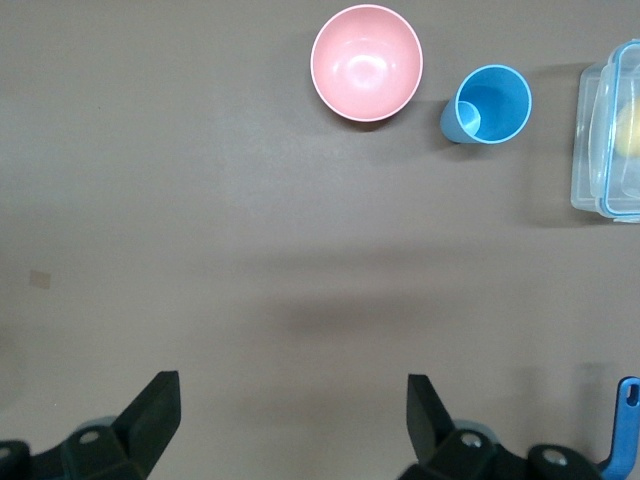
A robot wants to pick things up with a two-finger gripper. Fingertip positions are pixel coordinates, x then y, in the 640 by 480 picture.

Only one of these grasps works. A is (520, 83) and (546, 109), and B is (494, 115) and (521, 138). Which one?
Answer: B

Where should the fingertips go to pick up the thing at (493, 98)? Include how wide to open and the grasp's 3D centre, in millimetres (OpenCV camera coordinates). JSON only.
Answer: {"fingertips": [[446, 91], [475, 151]], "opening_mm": 90, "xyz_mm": [186, -161, 518]}

